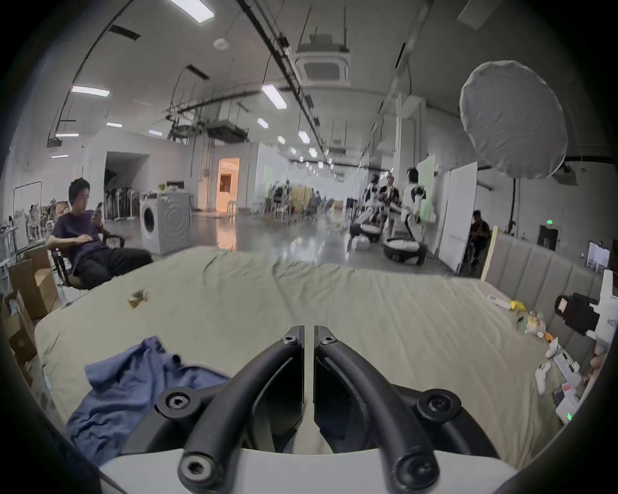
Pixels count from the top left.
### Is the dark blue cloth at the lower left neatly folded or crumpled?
Crumpled.

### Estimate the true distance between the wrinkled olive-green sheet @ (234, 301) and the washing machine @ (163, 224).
2.07m

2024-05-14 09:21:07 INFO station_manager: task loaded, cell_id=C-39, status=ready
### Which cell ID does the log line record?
The log line records cell ID C-39.

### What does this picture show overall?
A fisheye view from above a black gripper shows a cloth-covered bed in a large indoor workspace, with people, appliances and robots around it.

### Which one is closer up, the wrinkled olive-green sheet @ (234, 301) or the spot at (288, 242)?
the wrinkled olive-green sheet @ (234, 301)

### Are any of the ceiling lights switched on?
Yes, several are lit.

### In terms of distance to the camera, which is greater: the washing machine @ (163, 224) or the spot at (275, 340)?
the washing machine @ (163, 224)

